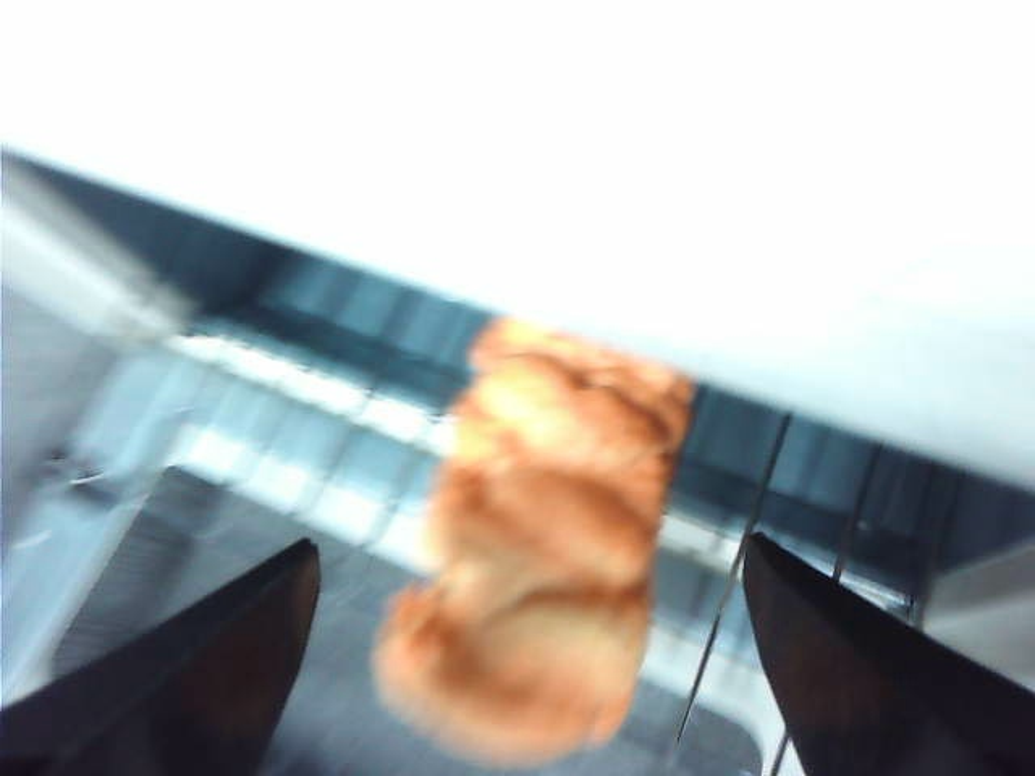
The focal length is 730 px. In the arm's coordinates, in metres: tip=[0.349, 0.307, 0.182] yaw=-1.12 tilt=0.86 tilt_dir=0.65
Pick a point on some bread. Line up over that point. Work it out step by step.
Bread: at (550, 535)
Where the gripper would land: (561, 589)
Gap right in the image ≈ -0.003 m
Gap up in the image ≈ 0.010 m
Image right, in the arm's axes = (cos(yaw), sin(yaw)) = (cos(-1.12), sin(-1.12)) = (0.436, -0.900)
Image up, in the arm's axes = (-sin(yaw), cos(yaw)) = (0.900, 0.436)
Move = gap right · image right + gap up · image up = -0.003 · (0.436, -0.900) + 0.010 · (0.900, 0.436) = (0.008, 0.007) m
New position = tip + move = (0.349, 0.307) + (0.008, 0.007) = (0.357, 0.314) m
Distance to move = √(0.008² + 0.007²) = 0.011 m
Already lined up (within 0.02 m)? 0.011 < 0.02, so yes
